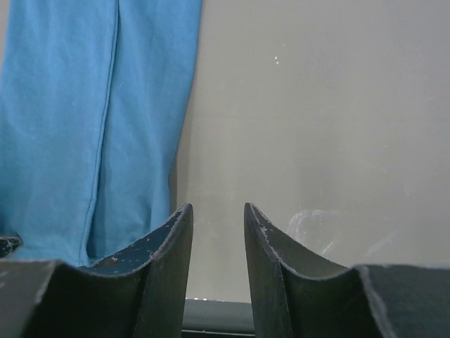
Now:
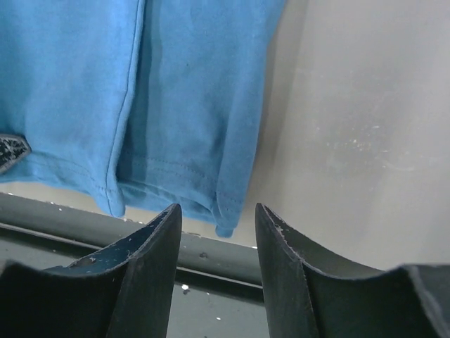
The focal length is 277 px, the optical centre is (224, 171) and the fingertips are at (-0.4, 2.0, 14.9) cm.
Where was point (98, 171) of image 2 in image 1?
[74, 249]
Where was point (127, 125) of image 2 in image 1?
[92, 219]
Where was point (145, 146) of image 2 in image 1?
[104, 231]
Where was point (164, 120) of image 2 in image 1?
[114, 213]
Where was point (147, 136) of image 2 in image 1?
[104, 225]
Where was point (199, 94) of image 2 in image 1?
[134, 195]
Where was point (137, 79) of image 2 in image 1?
[98, 191]
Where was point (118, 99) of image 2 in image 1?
[86, 204]
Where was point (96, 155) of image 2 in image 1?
[72, 240]
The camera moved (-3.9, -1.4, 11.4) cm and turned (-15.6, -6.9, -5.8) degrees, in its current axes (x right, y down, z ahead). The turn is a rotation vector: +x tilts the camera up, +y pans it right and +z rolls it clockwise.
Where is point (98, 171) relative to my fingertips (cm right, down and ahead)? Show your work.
Same point in image 1: (74, 249)
Lens distortion: too large to triangulate
Estimated depth: about 16.5 cm
Right of the camera = (x - centre x) * depth / focal length = (98 - 224) * 16.5 / 277 = -7.5 cm
Down from the camera = (y - centre y) * depth / focal length = (171 - 171) * 16.5 / 277 = 0.0 cm
Offset = (right, down, depth) - fingertips = (-7.5, 0.0, 16.5) - (-0.4, 2.0, 14.9) = (-7.1, -2.0, 1.6) cm
If I closed now, would that point be between the fingertips? no
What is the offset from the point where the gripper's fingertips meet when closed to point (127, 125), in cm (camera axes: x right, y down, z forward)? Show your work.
Same point in image 1: (92, 219)
Lens distortion: small
Corrected for the turn = (92, 219) rotated by (15.6, 6.9, 5.8) degrees = (131, 131)
Parallax in y = 131 - 125 = 6 px, too small to triangulate
Estimated depth: about 16.7 cm
Right of the camera = (x - centre x) * depth / focal length = (127 - 224) * 16.7 / 277 = -5.8 cm
Down from the camera = (y - centre y) * depth / focal length = (125 - 171) * 16.7 / 277 = -2.8 cm
Offset = (right, down, depth) - fingertips = (-5.8, -2.8, 16.7) - (-0.4, 2.0, 14.9) = (-5.4, -4.8, 1.8) cm
If I closed now, would that point be between the fingertips? no
